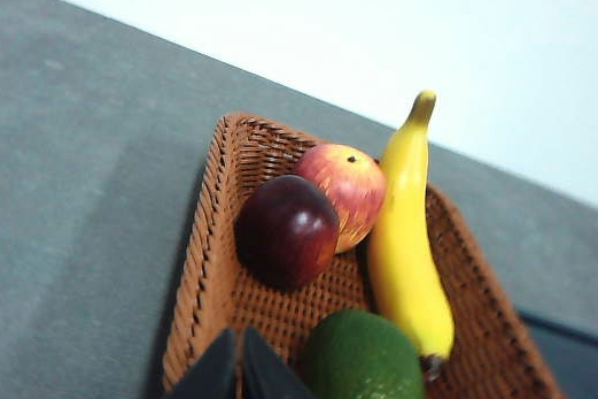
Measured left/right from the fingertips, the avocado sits 2.0 inches right.
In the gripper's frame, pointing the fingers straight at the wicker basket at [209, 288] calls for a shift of 0.5 inches left and 1.3 inches down.
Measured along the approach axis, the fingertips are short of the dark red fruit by 6.7 inches.
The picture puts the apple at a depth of 13.4 inches.
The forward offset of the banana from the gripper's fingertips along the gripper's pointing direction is 8.5 inches.
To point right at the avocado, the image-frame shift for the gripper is down.
